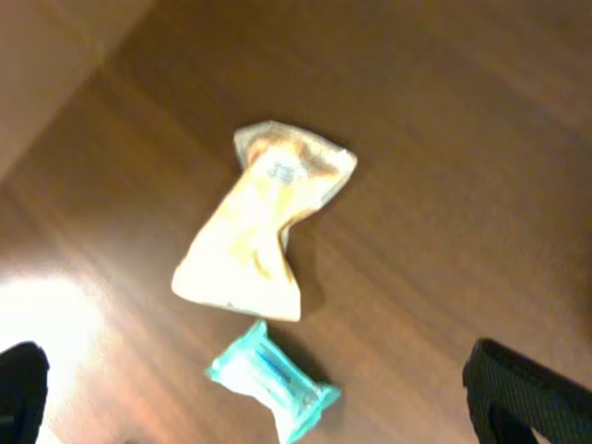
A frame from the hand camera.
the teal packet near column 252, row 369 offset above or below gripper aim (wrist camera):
24.1 cm down
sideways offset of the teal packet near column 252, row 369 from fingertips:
1.9 cm left
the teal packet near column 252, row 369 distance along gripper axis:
23.0 cm
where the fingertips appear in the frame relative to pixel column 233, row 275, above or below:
below
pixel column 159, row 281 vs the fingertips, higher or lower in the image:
higher
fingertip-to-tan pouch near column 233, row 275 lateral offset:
4.0 cm left
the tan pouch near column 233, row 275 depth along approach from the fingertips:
29.2 cm
